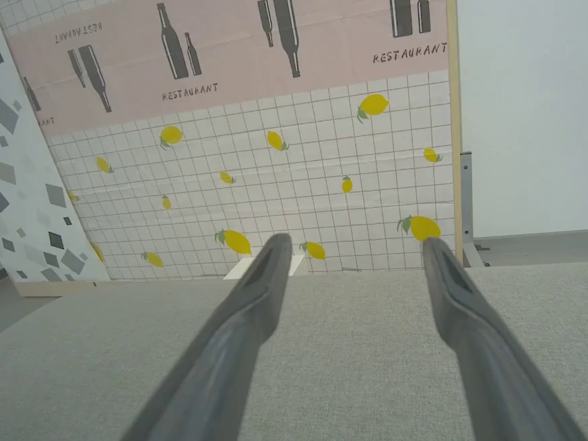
**Out of pixel (79, 363) and pixel (403, 77), which is closer in? Tell me briefly.**
I'd say pixel (79, 363).

**Out of pixel (88, 198) and pixel (585, 301), which is closer in? Tell me briefly.**
I'd say pixel (585, 301).

**Out of pixel (176, 304) and pixel (70, 411), which is closer in? Tell me briefly.**
I'd say pixel (70, 411).

**Can you estimate how far pixel (70, 411) is from pixel (79, 363)? Tell me briefly.**
approx 82 millimetres

**how far away is pixel (315, 345) from the camera in this shot
Tell me briefly.**
It's 337 millimetres away.

**I want to know how far pixel (315, 345) is from pixel (176, 304). Tell me briefly.**
I'd say 241 millimetres.

